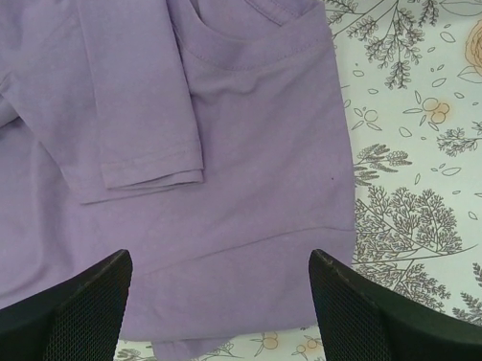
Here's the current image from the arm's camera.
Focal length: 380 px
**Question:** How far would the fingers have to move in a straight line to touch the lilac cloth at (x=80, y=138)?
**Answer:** 0.193 meters

